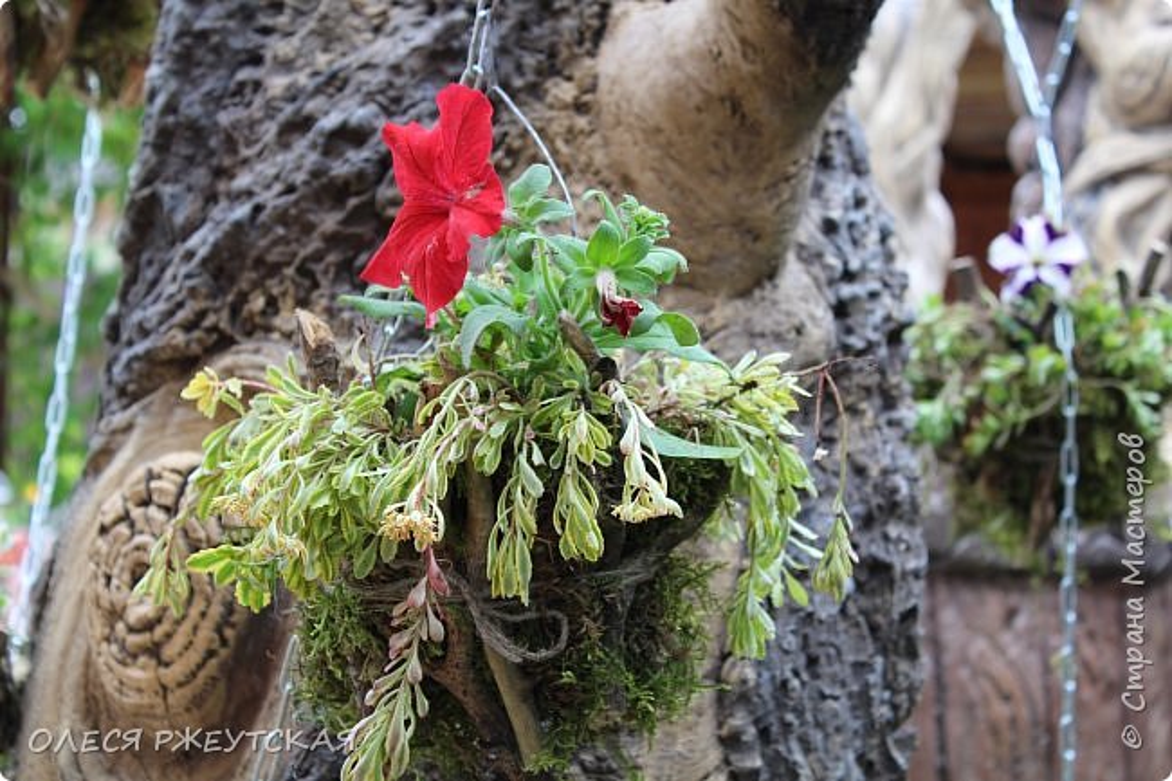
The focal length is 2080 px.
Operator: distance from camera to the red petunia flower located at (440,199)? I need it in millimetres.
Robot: 677 millimeters.
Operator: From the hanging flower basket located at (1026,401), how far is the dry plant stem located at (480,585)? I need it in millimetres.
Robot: 595 millimeters.
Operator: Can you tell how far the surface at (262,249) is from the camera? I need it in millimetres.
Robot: 915 millimeters.
